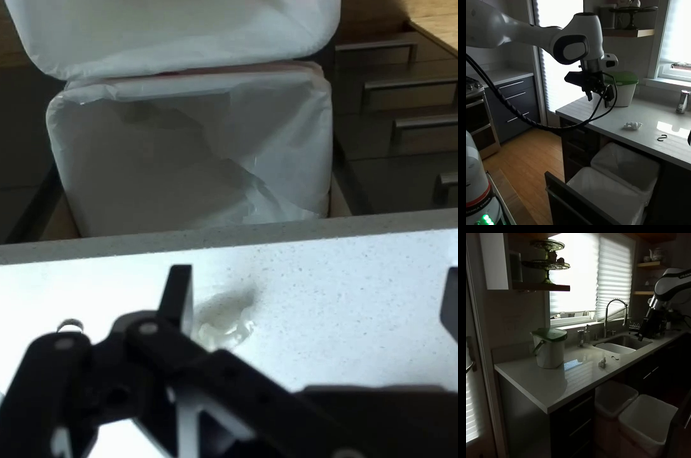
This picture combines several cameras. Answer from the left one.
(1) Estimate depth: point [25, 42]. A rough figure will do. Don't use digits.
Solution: Fifty-five centimetres.
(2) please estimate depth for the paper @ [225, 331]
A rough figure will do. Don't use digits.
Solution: Fifty-three centimetres.
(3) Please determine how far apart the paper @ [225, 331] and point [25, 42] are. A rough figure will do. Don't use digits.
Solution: Forty-one centimetres.
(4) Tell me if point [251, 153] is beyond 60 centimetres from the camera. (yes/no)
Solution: Yes.
